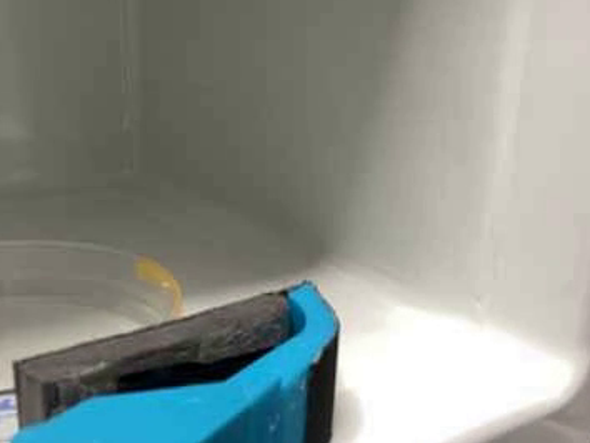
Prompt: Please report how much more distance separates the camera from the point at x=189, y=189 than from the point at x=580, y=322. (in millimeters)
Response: around 162 millimetres

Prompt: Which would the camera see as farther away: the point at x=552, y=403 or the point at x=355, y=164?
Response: the point at x=355, y=164

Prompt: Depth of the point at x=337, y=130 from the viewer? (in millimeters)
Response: around 259 millimetres

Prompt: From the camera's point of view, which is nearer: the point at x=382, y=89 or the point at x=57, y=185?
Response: the point at x=382, y=89

